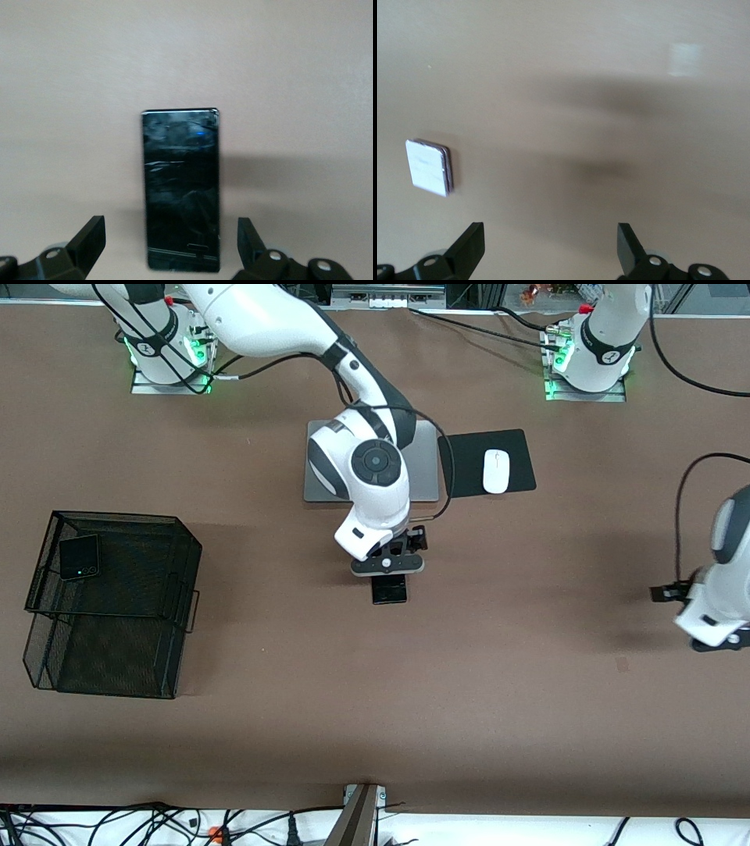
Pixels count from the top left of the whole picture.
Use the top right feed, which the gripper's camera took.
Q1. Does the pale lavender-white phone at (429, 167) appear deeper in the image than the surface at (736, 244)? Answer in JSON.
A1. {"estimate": true}

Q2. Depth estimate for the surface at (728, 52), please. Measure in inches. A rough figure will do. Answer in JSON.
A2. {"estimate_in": 8}

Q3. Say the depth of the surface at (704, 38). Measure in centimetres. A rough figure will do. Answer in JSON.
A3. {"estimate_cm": 21}

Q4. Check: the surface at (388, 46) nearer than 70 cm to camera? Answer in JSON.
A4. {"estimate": true}

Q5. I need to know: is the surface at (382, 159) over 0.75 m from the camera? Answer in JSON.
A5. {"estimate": false}

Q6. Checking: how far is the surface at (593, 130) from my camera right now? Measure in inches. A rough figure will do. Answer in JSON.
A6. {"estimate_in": 11}

